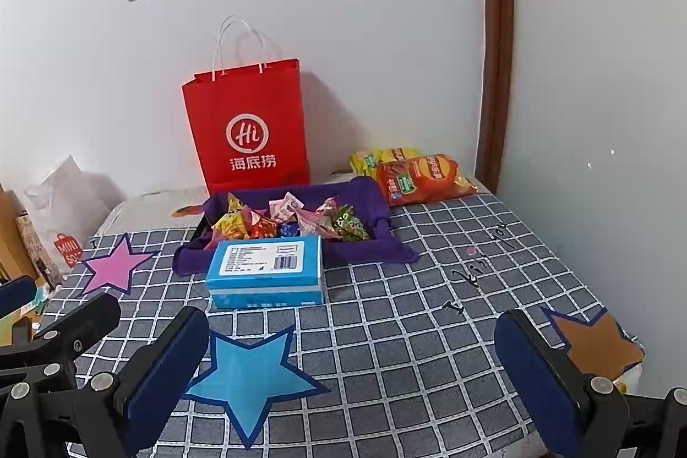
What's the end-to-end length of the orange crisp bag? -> roughly 172 mm
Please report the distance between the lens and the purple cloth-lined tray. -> roughly 656 mm
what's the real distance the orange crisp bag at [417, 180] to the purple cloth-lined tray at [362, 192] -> roughly 111 mm
